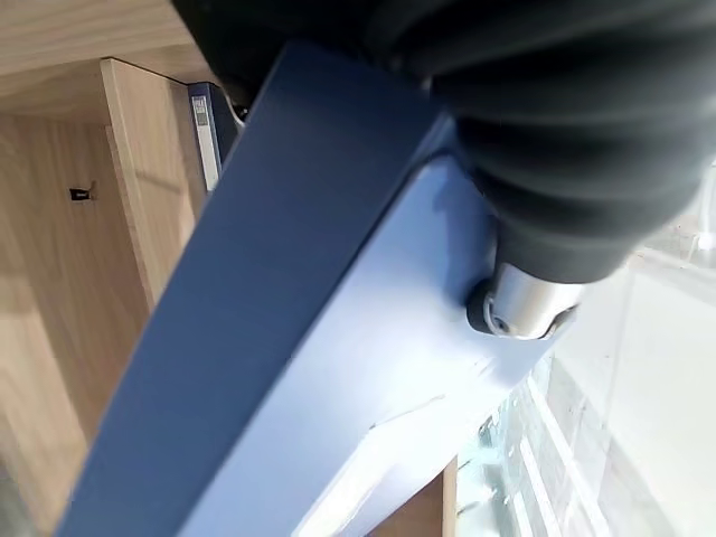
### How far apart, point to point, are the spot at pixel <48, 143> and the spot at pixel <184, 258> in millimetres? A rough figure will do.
Somewhere around 856 mm.

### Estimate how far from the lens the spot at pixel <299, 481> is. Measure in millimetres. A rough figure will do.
The camera is 112 mm from the spot at pixel <299, 481>.

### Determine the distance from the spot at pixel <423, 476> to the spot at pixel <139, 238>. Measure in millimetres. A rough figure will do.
Roughly 426 mm.

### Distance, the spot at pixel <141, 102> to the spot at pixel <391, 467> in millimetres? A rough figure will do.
Around 502 mm.

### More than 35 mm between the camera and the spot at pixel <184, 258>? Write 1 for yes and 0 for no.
1

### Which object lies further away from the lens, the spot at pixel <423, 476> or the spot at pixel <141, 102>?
The spot at pixel <141, 102>, it's more distant.

